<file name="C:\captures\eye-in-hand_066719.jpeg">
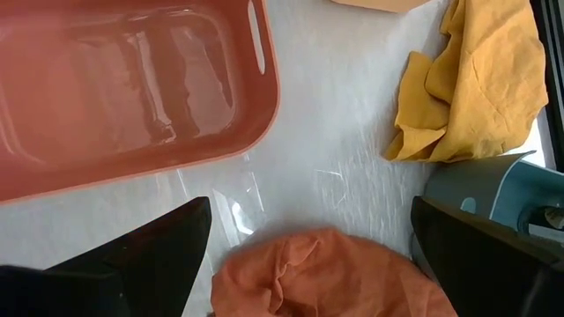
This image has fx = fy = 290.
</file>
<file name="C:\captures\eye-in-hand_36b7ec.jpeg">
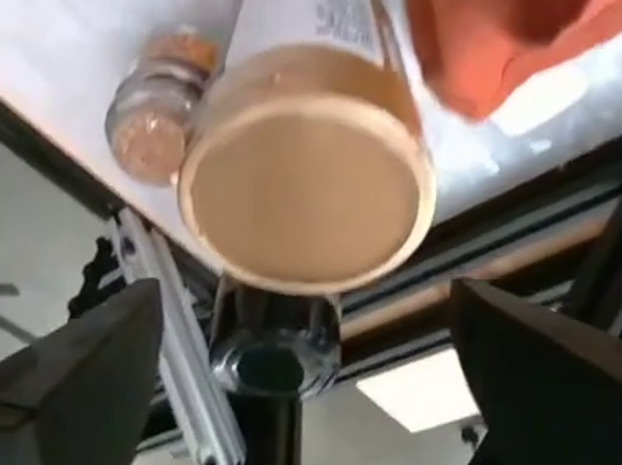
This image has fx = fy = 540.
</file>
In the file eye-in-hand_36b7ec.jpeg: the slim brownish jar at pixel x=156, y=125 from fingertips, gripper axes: left: 4.5cm, up: 1.9cm and forward: 8.1cm
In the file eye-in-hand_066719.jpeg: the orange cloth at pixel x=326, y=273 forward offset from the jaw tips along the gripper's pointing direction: 16.8cm
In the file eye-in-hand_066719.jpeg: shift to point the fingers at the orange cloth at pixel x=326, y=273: right: 3.5cm and down: 18.4cm
